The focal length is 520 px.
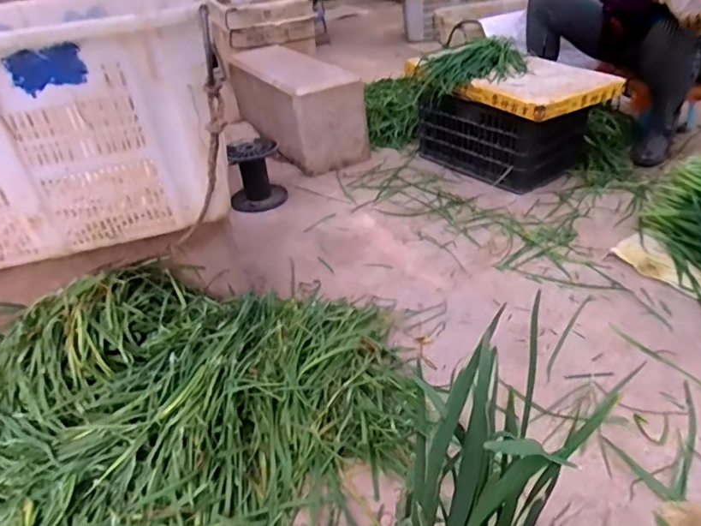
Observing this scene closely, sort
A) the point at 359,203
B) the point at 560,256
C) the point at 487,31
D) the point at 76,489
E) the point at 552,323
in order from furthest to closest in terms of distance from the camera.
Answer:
the point at 487,31, the point at 359,203, the point at 560,256, the point at 552,323, the point at 76,489

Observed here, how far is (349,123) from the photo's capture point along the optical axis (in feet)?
5.367

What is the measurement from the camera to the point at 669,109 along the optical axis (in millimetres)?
1416

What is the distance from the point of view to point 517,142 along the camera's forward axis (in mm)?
1402

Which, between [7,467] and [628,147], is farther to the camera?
[628,147]

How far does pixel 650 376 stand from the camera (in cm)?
90.3

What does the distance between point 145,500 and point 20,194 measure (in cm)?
50.2

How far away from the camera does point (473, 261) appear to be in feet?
4.033

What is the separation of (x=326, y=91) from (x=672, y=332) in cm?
110.0

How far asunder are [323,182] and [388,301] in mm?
599

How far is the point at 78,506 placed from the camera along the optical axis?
2.573 ft

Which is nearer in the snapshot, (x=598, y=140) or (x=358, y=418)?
(x=358, y=418)

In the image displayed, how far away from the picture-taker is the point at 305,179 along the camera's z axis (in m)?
1.642

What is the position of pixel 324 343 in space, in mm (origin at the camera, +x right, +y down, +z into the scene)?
(-46, 146, 941)

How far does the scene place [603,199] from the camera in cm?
137.2

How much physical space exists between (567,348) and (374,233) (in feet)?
1.946

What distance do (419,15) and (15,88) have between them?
2237 millimetres

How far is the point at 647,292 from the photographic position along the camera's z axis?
3.526 ft

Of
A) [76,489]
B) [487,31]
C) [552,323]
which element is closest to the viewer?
[76,489]

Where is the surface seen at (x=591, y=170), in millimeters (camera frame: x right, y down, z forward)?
(692, -264, 1474)

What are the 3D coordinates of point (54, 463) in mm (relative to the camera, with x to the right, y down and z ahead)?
(-442, 300, 779)

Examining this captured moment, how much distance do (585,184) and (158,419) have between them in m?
1.232

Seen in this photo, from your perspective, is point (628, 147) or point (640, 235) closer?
point (640, 235)
